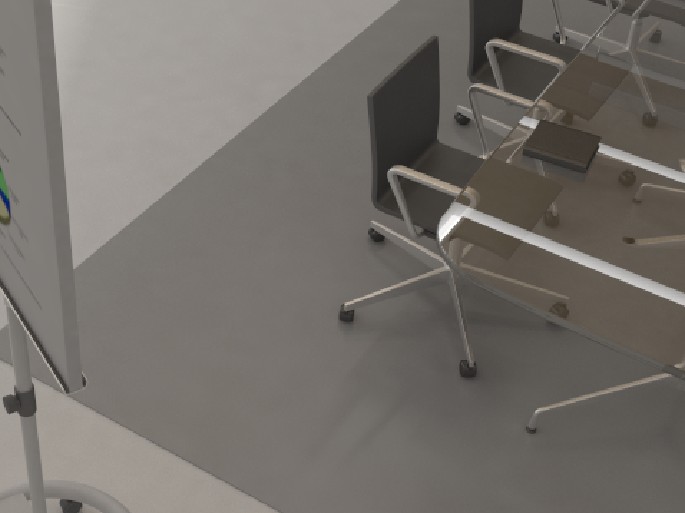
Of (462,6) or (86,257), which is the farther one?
(462,6)

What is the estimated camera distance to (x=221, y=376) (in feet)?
12.7

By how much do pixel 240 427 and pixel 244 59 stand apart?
2049 millimetres

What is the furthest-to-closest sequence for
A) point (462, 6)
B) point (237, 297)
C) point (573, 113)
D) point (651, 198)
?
point (462, 6), point (237, 297), point (573, 113), point (651, 198)

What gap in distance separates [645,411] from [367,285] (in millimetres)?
968

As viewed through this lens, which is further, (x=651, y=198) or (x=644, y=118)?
(x=644, y=118)

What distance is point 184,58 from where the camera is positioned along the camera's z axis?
17.2 feet

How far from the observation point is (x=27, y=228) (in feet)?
7.49

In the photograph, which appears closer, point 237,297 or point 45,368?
point 45,368

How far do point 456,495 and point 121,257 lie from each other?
1.42 metres

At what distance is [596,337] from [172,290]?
1583mm

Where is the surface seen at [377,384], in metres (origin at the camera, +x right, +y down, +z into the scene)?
(0.11, 0.39, 3.90)

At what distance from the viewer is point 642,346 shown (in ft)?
10.0

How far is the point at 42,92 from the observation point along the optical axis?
196cm

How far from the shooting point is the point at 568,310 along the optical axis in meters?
3.14

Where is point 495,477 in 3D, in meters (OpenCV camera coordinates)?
(0.43, 0.63, 3.65)

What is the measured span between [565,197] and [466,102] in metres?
1.71

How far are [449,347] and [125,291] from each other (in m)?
1.06

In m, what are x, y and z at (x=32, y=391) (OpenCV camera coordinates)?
(-0.69, 0.30, 2.79)

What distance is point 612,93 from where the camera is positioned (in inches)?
154

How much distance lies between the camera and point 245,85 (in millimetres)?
5129

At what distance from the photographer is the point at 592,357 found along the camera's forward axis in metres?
4.06

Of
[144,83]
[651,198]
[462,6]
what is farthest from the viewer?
[462,6]
